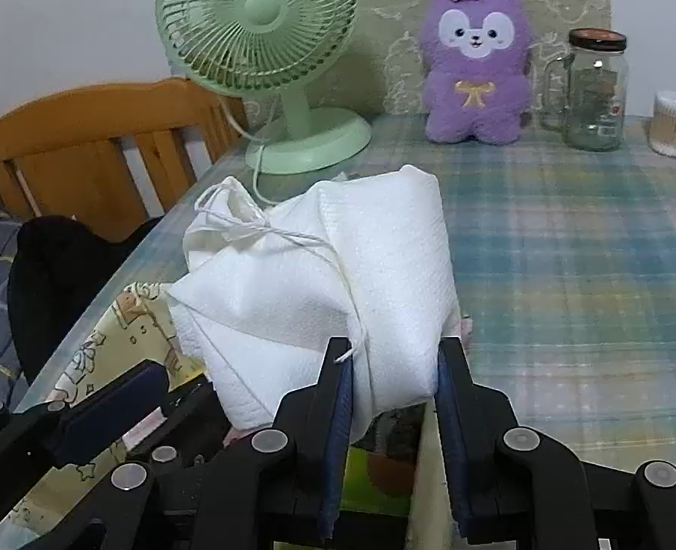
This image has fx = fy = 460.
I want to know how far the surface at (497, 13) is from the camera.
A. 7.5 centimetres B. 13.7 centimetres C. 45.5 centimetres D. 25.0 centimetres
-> C.
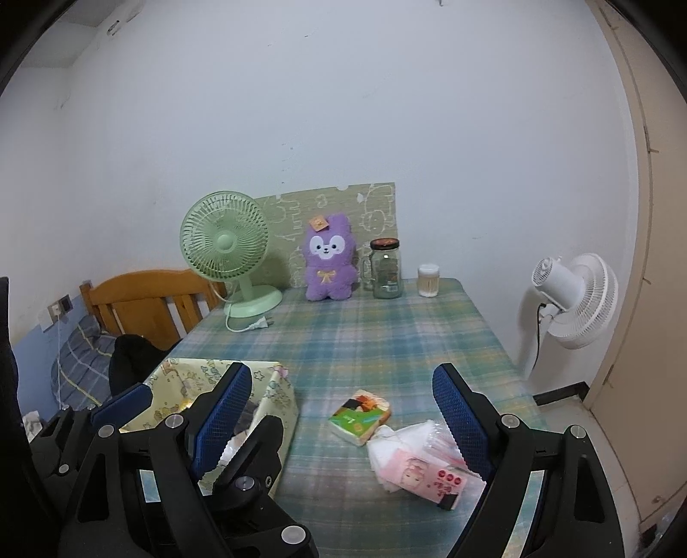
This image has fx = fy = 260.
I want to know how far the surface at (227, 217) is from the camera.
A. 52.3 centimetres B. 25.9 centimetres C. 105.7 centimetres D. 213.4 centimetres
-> A.
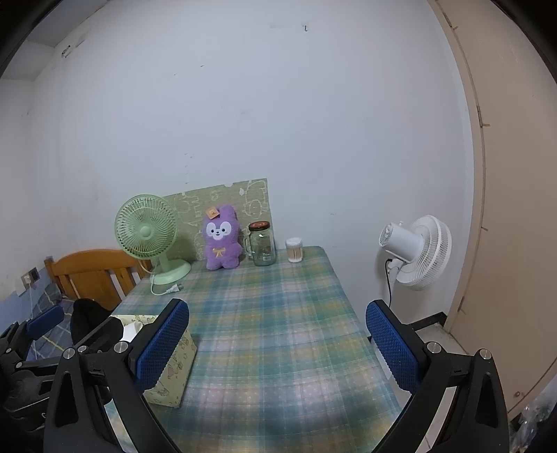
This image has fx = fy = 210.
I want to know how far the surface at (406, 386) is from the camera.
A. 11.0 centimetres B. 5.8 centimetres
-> B.
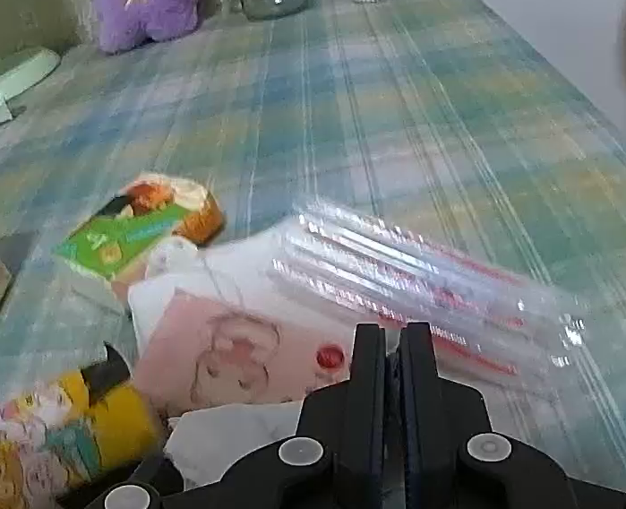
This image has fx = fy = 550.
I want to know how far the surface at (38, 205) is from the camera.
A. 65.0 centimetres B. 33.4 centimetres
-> B.
